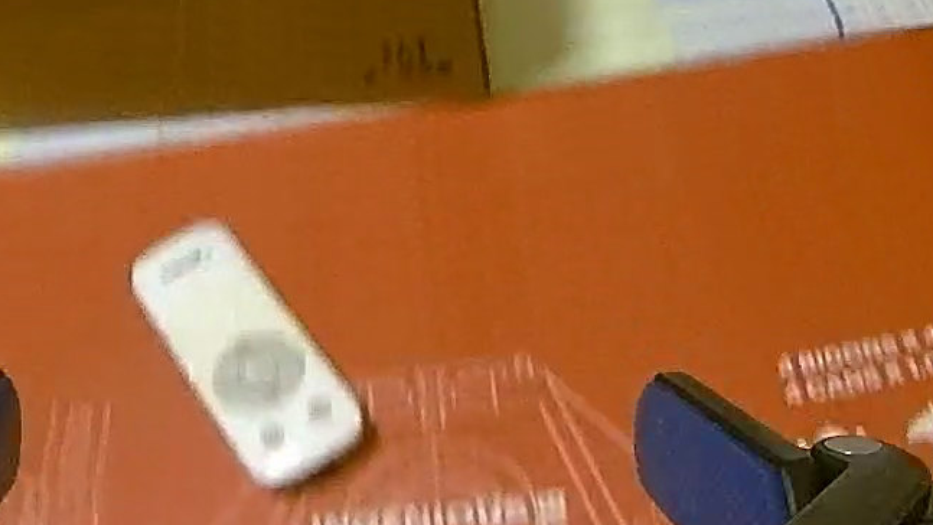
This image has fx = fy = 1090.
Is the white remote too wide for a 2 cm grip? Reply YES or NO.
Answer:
YES
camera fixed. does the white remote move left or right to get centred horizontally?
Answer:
Right
